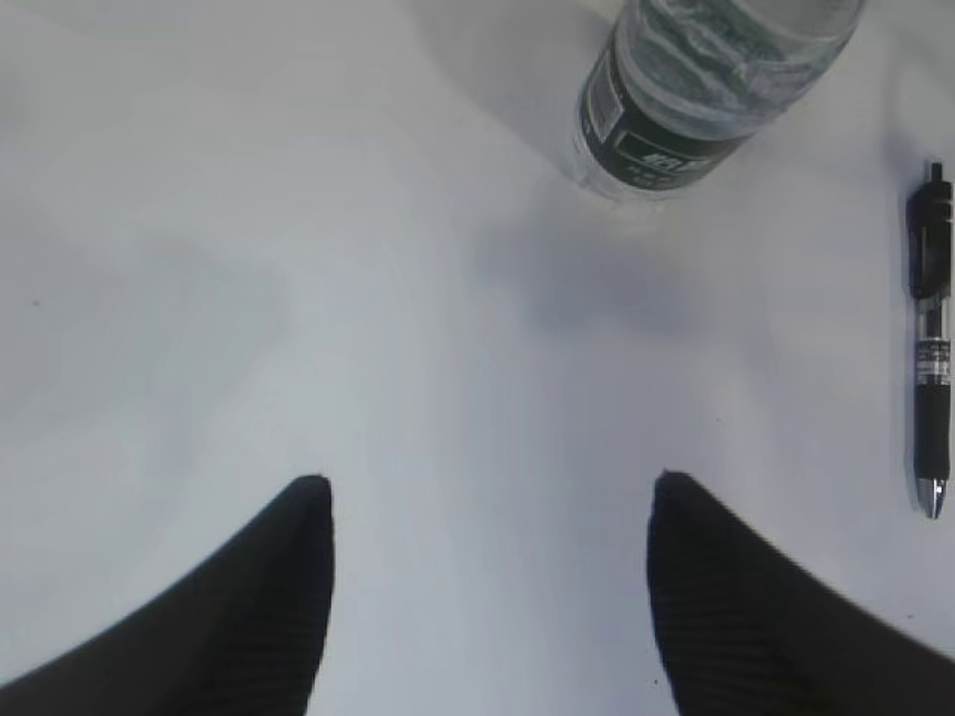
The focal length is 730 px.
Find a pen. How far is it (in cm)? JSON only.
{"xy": [930, 205], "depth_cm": 29.3}
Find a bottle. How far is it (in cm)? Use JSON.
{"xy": [691, 75], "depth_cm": 19.3}
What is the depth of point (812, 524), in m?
0.285
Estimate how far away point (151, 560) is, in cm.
26.8
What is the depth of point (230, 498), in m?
0.272
